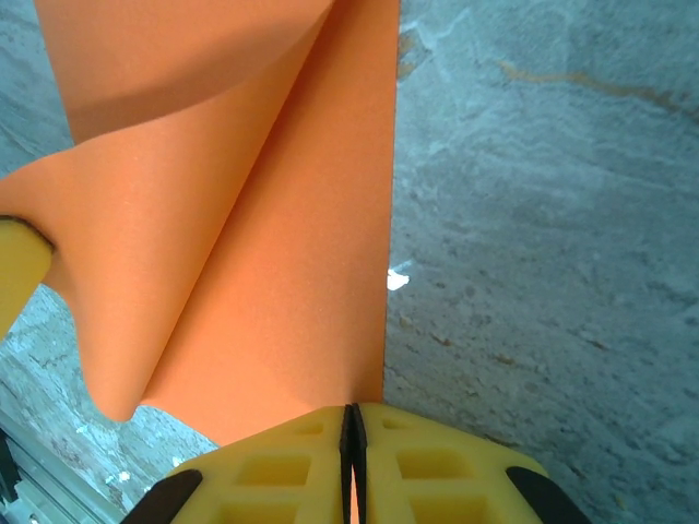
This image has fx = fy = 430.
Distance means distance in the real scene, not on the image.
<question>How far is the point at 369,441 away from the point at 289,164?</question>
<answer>51mm</answer>
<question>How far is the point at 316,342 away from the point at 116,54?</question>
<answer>79mm</answer>
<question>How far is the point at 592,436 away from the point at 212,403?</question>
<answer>97mm</answer>
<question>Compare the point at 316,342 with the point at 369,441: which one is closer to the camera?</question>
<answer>the point at 369,441</answer>
